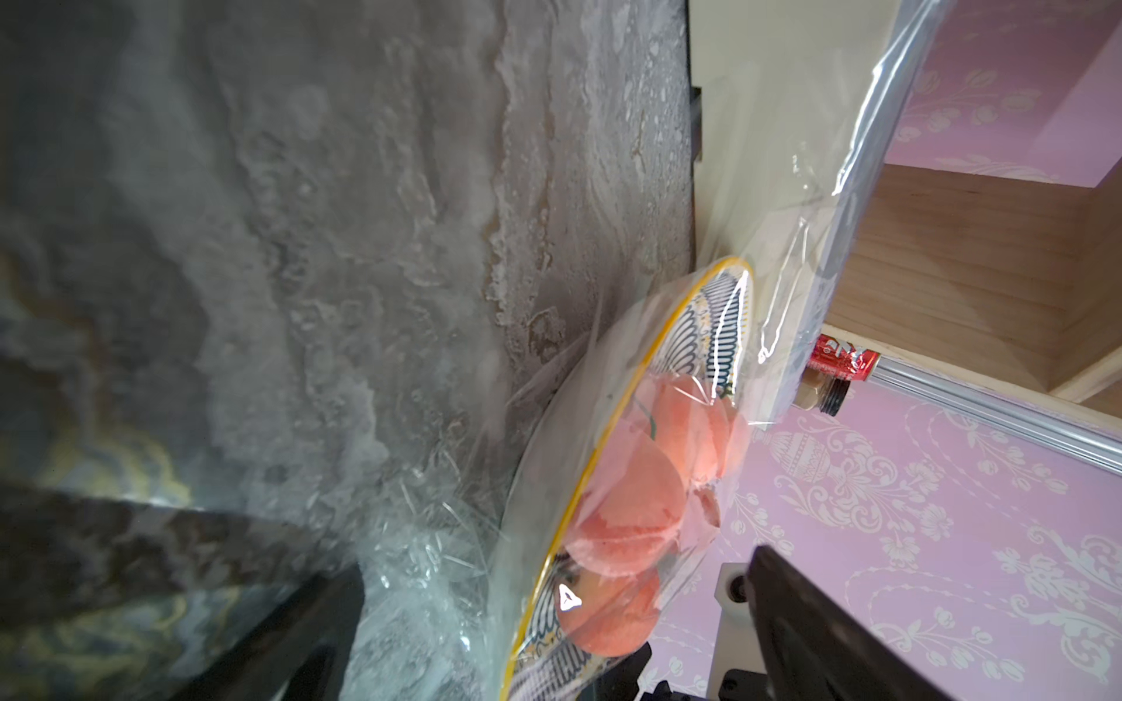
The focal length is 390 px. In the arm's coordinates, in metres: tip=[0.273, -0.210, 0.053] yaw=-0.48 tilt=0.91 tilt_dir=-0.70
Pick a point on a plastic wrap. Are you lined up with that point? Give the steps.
Plastic wrap: pixel (425, 545)
Spot straight below the gripper: (451, 476)
Error right in the picture ~ -0.014 m
Error up in the picture ~ -0.017 m
Picture right, in the arm's axes = (cos(yaw), sin(yaw)) = (cos(-0.48), sin(-0.48)) = (0.887, -0.462)
Picture up, in the arm's axes = (-sin(yaw), cos(yaw)) = (0.462, 0.887)
Move = error right * picture right + error up * picture up = -0.014 * (0.887, -0.462) + (-0.017) * (0.462, 0.887) = (-0.020, -0.009) m
Goal = tip + move = (0.273, -0.210) + (-0.020, -0.009) = (0.253, -0.219) m
Distance to move = sqrt((-0.020)**2 + (-0.009)**2) = 0.022 m
Lined up (within 0.02 m)? 0.022 >= 0.02, so no
